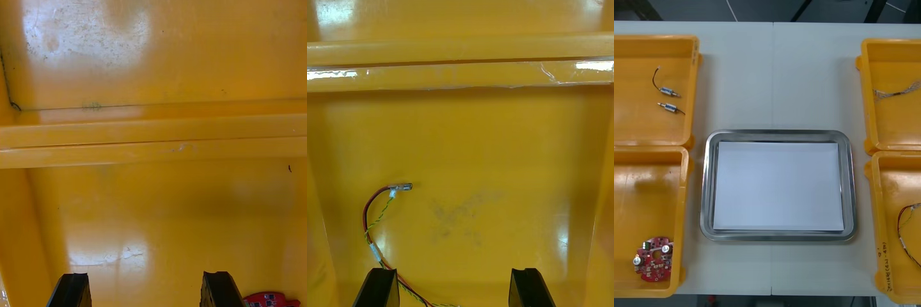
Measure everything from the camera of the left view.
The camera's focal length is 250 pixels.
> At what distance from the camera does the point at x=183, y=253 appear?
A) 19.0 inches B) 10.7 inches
B) 10.7 inches
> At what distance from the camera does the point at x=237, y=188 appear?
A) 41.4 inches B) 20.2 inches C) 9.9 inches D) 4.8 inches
C) 9.9 inches
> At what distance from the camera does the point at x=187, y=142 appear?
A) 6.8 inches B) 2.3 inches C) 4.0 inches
A) 6.8 inches
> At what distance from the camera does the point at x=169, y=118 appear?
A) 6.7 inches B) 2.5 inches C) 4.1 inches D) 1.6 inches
A) 6.7 inches
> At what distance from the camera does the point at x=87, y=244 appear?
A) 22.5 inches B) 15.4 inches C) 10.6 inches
C) 10.6 inches
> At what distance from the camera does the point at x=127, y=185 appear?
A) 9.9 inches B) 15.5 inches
A) 9.9 inches
